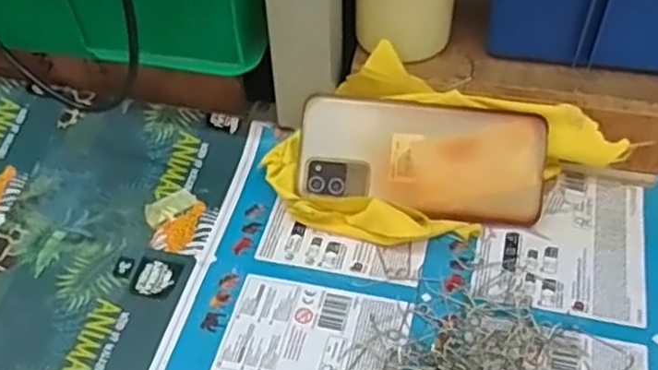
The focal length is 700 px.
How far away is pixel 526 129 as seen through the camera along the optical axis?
471mm

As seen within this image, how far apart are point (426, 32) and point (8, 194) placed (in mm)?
310

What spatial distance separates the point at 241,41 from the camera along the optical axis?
464 mm

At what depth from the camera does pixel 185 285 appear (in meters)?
0.448

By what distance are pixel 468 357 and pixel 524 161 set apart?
0.145 metres

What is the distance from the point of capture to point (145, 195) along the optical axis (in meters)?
0.502

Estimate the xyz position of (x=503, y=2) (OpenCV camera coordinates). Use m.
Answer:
(0.114, -0.116, 0.464)

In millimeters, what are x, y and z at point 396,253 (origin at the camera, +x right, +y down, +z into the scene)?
(45, 46, 460)

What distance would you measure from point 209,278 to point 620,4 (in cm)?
30.7

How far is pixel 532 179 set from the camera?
0.464 m

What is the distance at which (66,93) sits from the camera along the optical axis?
55.1cm

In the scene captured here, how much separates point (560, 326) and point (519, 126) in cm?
13.8

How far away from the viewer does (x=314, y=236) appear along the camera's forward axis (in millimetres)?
474

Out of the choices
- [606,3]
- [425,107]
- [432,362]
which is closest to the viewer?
[432,362]

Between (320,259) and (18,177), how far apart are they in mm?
229

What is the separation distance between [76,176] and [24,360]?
0.147 metres

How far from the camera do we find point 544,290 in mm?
435

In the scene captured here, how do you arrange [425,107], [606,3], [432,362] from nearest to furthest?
[432,362], [606,3], [425,107]

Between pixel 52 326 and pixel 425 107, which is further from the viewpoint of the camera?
pixel 425 107

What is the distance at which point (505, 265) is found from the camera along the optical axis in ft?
1.476

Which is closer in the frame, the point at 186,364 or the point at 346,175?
the point at 186,364

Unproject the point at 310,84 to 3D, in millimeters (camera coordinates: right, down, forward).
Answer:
(-12, -67, 492)
